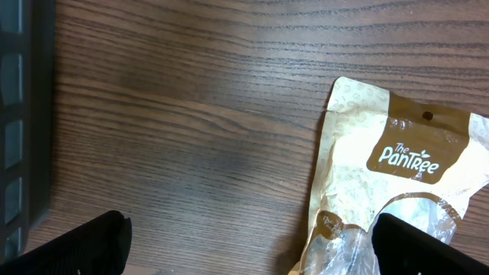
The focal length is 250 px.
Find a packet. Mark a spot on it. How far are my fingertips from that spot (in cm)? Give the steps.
Where the fingertips would meet: pixel (242, 226), depth: about 9.5 cm
Packet: pixel (403, 156), depth: about 19.2 cm
Forward = object depth - fingertip depth = 19.2 - 9.5 = 9.7 cm
Right of the fingertips: about 12.4 cm
Down from the fingertips: about -1.9 cm
Distance = sqrt(forward^2 + right^2 + down^2) = sqrt(9.7^2 + 12.4^2 + (-1.9)^2) = 15.9 cm
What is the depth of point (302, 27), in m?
0.176
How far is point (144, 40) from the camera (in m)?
0.173
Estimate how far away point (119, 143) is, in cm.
19.4
